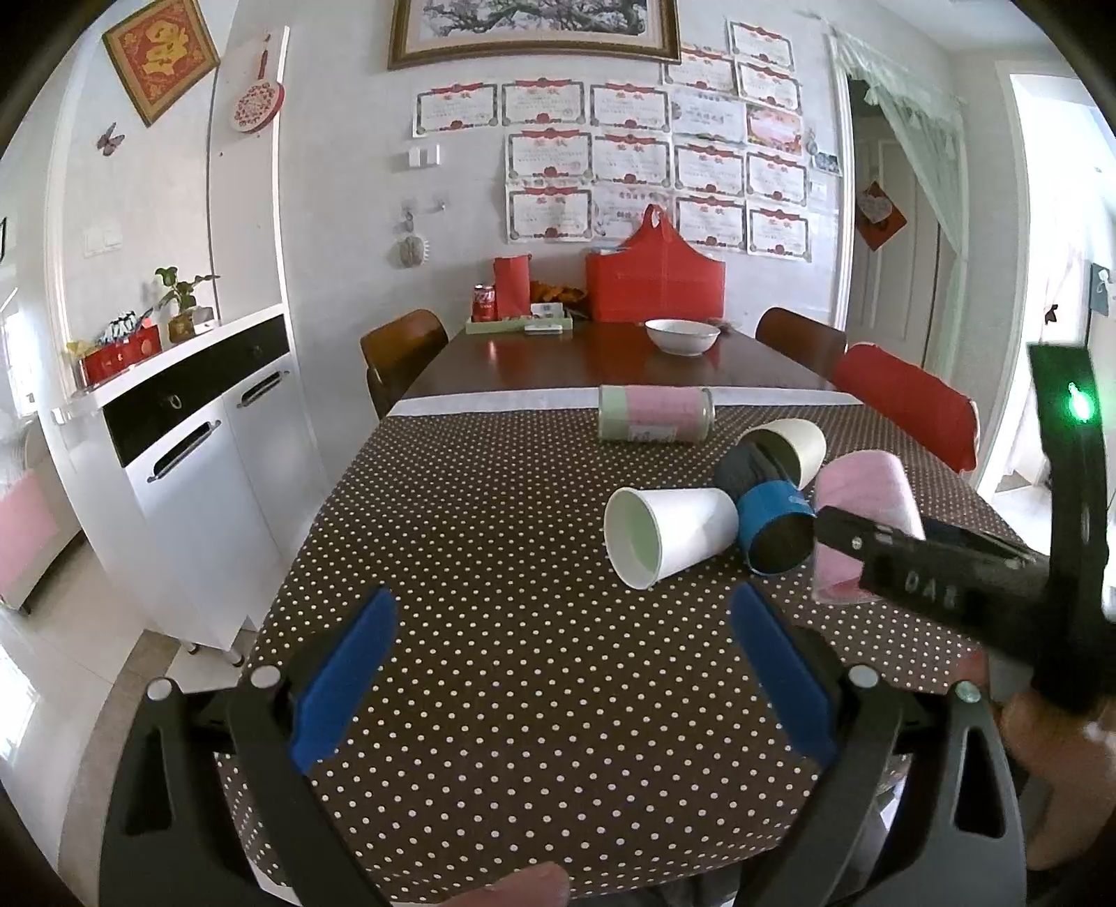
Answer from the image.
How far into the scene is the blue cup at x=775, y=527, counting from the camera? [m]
around 0.307 metres
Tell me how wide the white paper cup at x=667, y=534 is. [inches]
around 2.4 inches
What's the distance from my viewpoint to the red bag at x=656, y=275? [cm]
around 114.4 centimetres
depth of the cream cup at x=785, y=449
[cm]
around 35.9 centimetres
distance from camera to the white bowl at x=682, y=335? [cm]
around 85.0 centimetres
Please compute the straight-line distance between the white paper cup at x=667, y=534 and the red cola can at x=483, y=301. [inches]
around 42.5 inches
